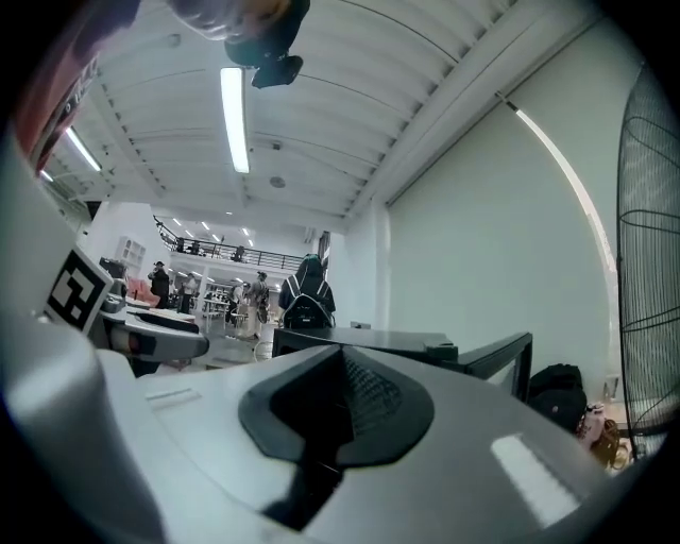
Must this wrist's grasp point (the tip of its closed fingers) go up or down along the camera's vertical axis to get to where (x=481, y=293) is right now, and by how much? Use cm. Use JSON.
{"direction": "down", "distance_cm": 11.3}

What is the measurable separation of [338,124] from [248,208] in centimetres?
211.5

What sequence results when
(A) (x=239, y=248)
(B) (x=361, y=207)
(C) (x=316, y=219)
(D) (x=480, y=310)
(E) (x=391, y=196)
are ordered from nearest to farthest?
(D) (x=480, y=310)
(E) (x=391, y=196)
(B) (x=361, y=207)
(C) (x=316, y=219)
(A) (x=239, y=248)

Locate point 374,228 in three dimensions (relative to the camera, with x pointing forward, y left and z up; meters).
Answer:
(1.983, -0.421, 0.504)

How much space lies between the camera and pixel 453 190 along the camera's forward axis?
3.671 ft

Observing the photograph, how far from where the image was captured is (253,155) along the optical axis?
170.8cm

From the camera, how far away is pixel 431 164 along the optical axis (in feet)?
4.434

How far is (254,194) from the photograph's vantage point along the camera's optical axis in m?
2.502

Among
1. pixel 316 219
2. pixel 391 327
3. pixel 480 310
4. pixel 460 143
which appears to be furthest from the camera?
pixel 316 219

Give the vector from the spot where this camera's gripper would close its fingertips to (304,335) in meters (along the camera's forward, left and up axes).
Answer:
(0.206, 0.070, -0.085)

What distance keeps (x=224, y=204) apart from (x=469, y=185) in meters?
3.518

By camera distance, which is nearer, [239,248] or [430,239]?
[430,239]

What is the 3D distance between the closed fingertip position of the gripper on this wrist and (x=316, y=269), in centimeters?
123.0

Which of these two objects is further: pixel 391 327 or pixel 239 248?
pixel 239 248

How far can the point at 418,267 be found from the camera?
1442 millimetres

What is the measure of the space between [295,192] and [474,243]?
253.1cm

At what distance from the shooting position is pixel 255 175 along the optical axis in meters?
2.071

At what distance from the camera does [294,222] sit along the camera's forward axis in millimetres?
2839

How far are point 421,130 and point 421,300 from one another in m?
1.603

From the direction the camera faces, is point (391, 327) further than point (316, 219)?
No

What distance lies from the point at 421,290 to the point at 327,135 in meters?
1.910

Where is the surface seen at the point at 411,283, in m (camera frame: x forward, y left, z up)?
(1.494, -0.690, -0.145)

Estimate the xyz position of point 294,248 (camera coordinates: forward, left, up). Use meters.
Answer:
(7.574, 2.268, 0.992)

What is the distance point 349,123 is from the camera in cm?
133.8

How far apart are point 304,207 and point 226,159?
60.47 inches

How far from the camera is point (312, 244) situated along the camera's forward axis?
7666 millimetres

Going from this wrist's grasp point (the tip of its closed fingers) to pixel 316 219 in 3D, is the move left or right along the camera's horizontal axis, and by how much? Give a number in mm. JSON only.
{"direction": "left", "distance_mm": 476}
